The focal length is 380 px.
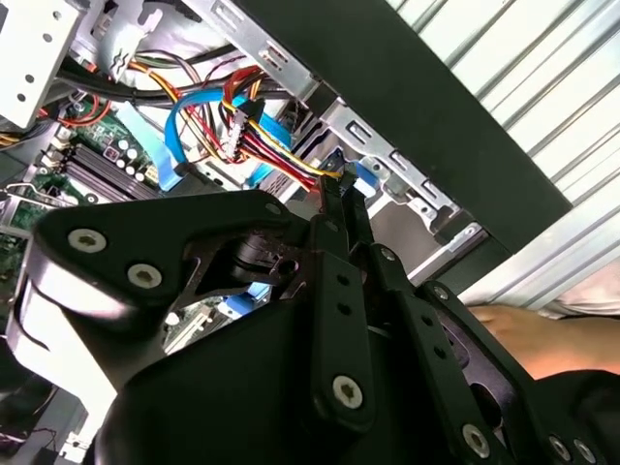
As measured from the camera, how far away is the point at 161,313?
2.82 inches

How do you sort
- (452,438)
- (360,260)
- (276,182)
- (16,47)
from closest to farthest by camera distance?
(452,438), (360,260), (16,47), (276,182)

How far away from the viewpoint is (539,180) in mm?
176

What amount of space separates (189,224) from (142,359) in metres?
0.032

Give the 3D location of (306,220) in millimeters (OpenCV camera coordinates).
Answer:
(-1, -4, 131)

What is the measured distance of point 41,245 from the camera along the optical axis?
6.6 cm

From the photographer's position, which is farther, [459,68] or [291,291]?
[459,68]

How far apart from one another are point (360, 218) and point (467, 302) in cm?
35.2

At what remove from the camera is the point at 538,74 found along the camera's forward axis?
31.9 centimetres

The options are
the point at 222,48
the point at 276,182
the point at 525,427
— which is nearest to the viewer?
the point at 525,427

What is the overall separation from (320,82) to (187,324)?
1.130 feet

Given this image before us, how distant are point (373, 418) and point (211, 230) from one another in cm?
5.6

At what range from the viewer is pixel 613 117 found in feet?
1.108

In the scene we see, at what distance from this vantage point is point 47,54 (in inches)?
6.10

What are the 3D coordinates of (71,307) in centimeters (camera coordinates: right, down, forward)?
(-4.3, 1.4, 6.9)

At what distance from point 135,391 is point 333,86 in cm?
13.3

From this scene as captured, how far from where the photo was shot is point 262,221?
0.359 ft

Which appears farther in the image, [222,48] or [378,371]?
[222,48]

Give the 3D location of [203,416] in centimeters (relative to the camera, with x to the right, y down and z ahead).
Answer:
(-1.6, 2.8, 5.8)

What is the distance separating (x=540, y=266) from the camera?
0.420 meters

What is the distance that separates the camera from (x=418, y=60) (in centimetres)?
14.9

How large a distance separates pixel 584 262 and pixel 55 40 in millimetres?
495

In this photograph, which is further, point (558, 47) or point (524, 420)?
point (558, 47)
